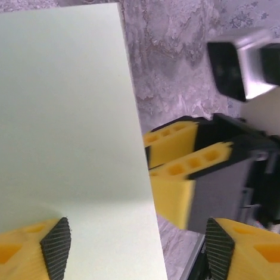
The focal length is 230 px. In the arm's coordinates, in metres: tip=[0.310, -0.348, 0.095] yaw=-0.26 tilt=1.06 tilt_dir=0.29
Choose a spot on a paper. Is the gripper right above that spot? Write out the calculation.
Paper: at (36, 119)
Going straight down, the gripper lands at: (112, 225)
Gap right in the image ≈ -0.032 m
Gap up in the image ≈ 0.042 m
Image right, in the arm's axes = (cos(yaw), sin(yaw)) = (cos(-0.26), sin(-0.26)) = (0.966, -0.257)
Image up, in the arm's axes = (-sin(yaw), cos(yaw)) = (0.257, 0.966)
Move = gap right * image right + gap up * image up = -0.032 * (0.966, -0.257) + 0.042 * (0.257, 0.966) = (-0.020, 0.049) m
Goal = tip + move = (0.310, -0.348) + (-0.020, 0.049) = (0.290, -0.299) m
Length of the move = sqrt((-0.020)^2 + 0.049^2) = 0.053 m
Lined up (within 0.02 m)? 0.053 >= 0.02, so no
